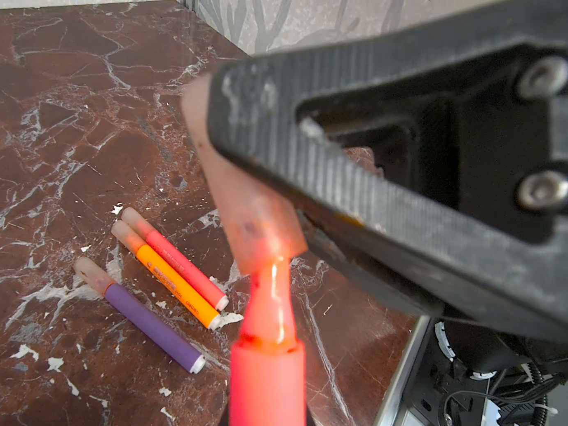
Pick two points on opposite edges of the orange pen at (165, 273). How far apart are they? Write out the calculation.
Real size ≈ 13.5 cm
Opposite edges: (115, 223), (219, 326)
Size in the image = sqrt((219 - 115)^2 + (326 - 223)^2) = 146 px
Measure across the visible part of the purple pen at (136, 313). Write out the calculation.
Real size ≈ 13.5 cm
Opposite edges: (75, 261), (201, 368)
Size in the image = sqrt((201 - 75)^2 + (368 - 261)^2) = 165 px
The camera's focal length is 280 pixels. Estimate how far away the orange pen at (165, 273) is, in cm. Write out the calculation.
Depth = focal length * real size / size in the image = 280 * 13.5 / 146 = 25.9 cm
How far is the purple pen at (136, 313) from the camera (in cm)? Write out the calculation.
Depth = focal length * real size / size in the image = 280 * 13.5 / 165 = 22.9 cm
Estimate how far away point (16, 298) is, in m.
0.220
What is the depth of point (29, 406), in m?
0.188
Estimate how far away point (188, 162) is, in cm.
35.2
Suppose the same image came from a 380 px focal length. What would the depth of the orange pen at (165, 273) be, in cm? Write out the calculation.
Depth = focal length * real size / size in the image = 380 * 13.5 / 146 = 35.1 cm
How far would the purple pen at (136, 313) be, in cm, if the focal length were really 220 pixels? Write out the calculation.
Depth = focal length * real size / size in the image = 220 * 13.5 / 165 = 18.0 cm
